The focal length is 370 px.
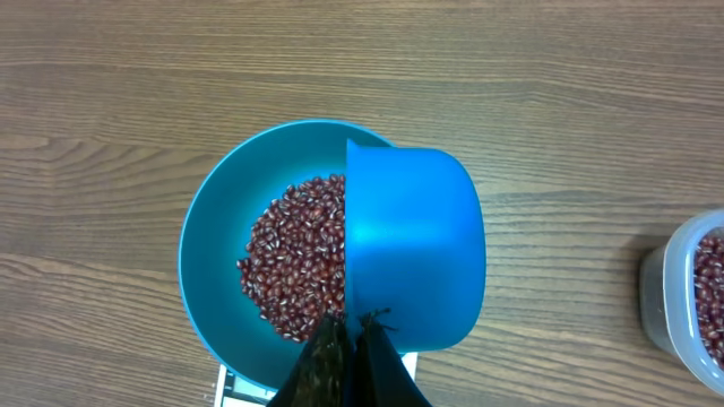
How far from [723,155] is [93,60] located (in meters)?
0.615

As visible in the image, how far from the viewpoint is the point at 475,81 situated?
13.56 inches

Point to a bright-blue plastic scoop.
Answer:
(412, 256)

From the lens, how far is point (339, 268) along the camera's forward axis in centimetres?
25.8

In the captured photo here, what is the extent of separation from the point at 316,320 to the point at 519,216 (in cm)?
19.0

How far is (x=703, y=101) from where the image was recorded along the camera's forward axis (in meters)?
0.318

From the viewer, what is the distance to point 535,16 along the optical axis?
1.160 feet

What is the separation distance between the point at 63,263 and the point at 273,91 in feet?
0.852

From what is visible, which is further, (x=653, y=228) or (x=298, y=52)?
(x=298, y=52)

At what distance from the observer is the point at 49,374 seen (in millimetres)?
323

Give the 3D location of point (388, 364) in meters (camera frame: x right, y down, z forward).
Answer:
(0.005, 0.030, 0.066)

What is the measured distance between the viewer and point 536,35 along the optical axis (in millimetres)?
349

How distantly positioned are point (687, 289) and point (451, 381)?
0.168 meters

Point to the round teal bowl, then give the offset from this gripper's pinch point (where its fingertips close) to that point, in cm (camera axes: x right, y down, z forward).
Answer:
(201, 266), offset (-10.5, 0.8, 15.1)

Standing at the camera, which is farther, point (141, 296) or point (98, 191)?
point (98, 191)

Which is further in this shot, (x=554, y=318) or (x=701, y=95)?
(x=701, y=95)

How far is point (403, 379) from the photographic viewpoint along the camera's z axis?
6.2cm

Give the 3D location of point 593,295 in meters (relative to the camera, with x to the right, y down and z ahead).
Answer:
(0.188, 0.075, 0.291)

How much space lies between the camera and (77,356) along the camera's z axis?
0.324 m
